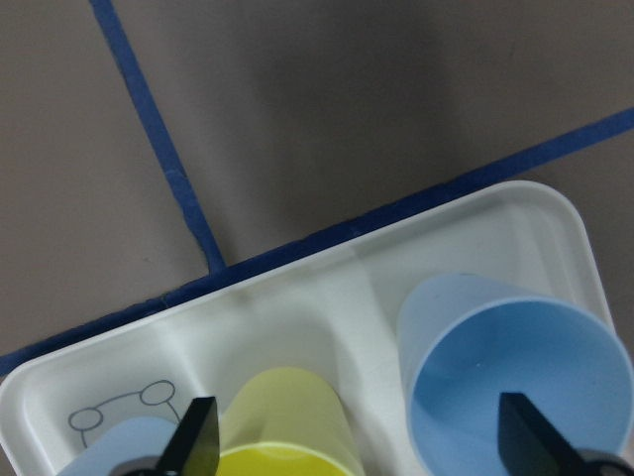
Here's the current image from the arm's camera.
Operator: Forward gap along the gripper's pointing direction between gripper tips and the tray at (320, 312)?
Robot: Around 7 centimeters
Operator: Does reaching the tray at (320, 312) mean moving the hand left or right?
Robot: Left
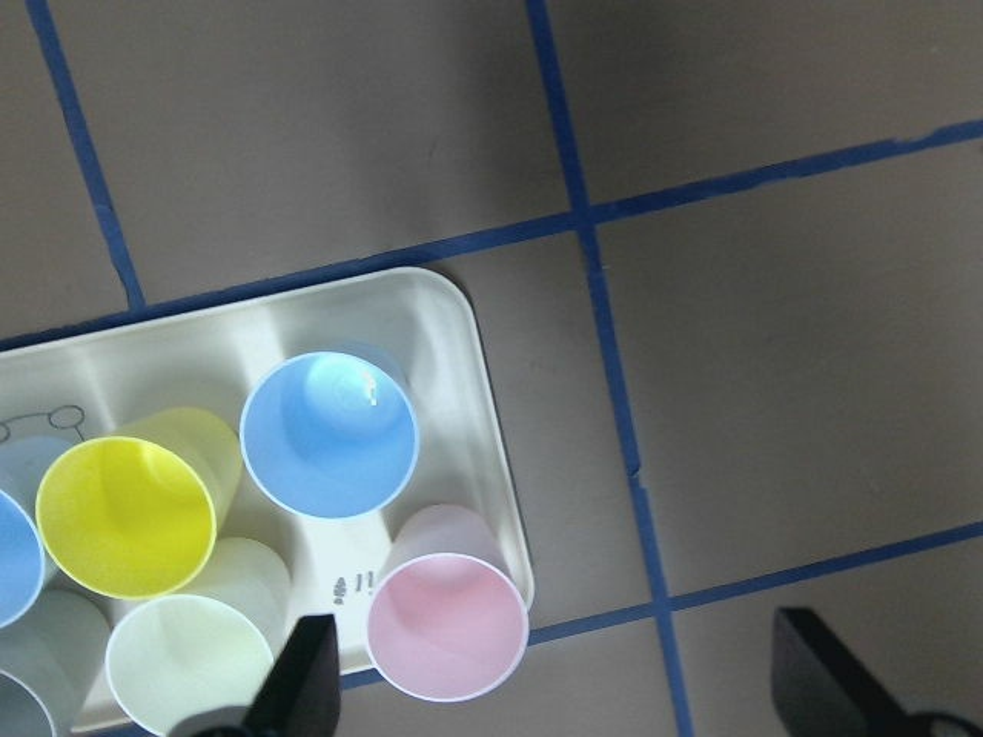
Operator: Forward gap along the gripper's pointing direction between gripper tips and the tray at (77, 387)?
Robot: Around 22 centimeters
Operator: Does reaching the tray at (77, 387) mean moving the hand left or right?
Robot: Left
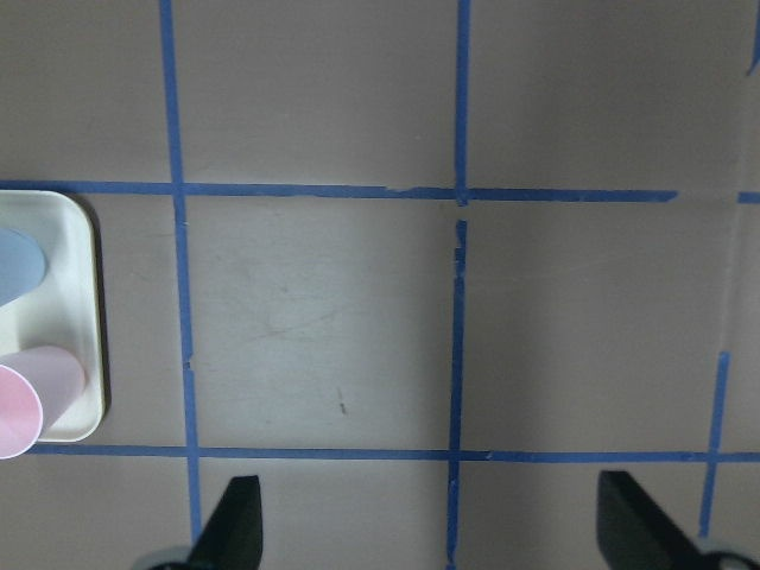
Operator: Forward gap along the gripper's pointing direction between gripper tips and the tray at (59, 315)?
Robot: Around 32 centimeters
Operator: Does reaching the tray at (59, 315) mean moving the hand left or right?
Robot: Left
